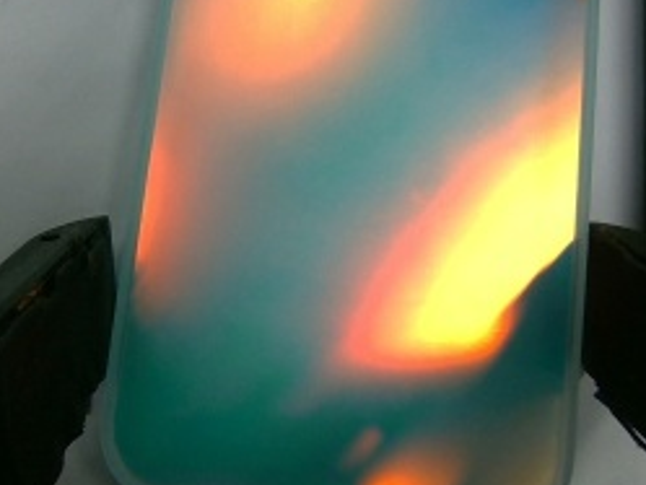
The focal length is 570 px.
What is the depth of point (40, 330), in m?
0.07
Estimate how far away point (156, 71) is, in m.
0.10
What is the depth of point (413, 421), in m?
0.09
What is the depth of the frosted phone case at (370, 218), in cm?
8.8
